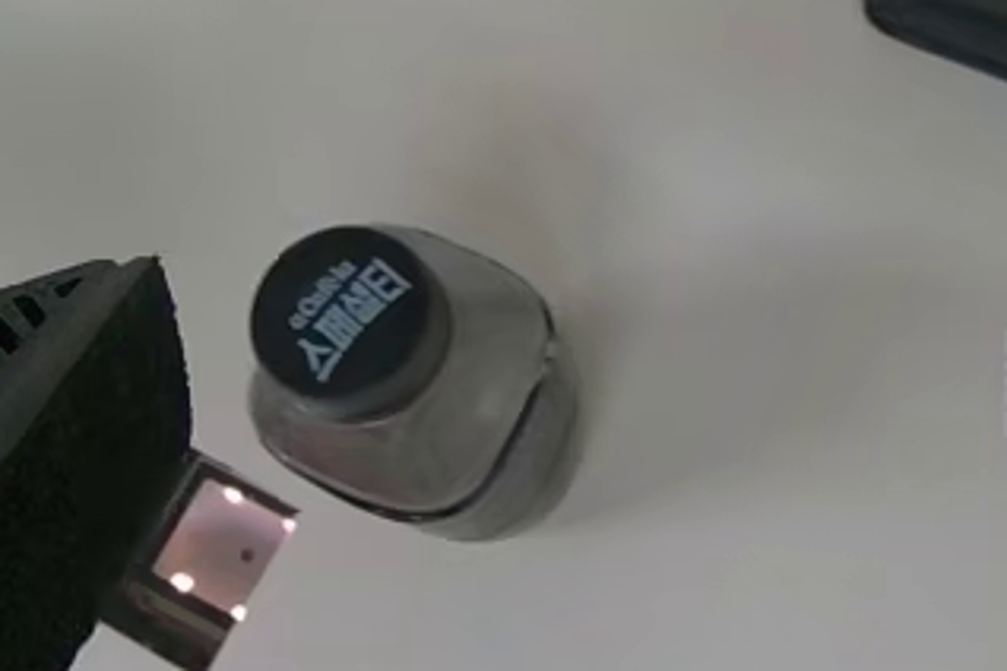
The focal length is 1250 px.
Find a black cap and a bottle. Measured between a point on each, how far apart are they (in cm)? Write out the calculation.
Black cap: pixel (349, 321), depth ≈ 26.1 cm
Bottle: pixel (413, 384), depth ≈ 26.5 cm
Difference across the image ≈ 1.9 cm
Depth difference = 26.5 − 26.1 = 0.4 cm
Straight-line distance = √(difference across the image² + depth difference²) = √(1.9² + 0.4²) = 1.9 cm
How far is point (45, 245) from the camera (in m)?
0.442
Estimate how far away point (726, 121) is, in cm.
44.7
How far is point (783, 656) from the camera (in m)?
0.383
